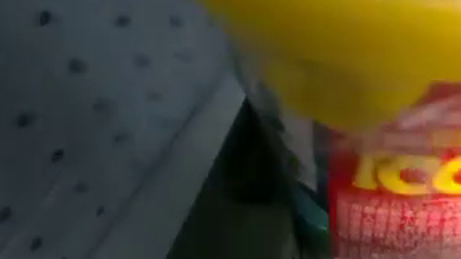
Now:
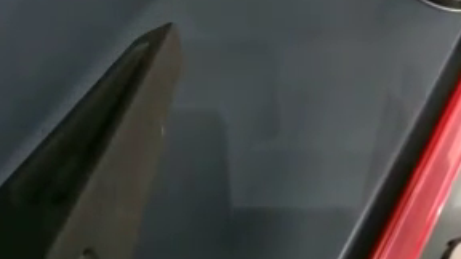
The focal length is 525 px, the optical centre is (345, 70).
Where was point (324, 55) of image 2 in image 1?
out of view
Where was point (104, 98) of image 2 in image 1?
on the gripper
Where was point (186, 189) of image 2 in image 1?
out of view
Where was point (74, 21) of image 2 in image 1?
out of view
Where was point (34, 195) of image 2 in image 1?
on the gripper
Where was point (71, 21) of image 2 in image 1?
out of view
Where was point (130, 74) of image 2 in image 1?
on the gripper
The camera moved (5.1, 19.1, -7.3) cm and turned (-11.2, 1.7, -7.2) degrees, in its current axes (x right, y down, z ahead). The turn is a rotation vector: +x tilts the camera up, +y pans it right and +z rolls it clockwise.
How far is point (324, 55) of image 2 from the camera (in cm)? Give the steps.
Same point in image 1: out of view, so can't triangulate
Depth ≈ 23.0 cm
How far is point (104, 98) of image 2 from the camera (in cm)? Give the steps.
Same point in image 1: it moves with the camera, so can't triangulate
Depth ≈ 9.4 cm
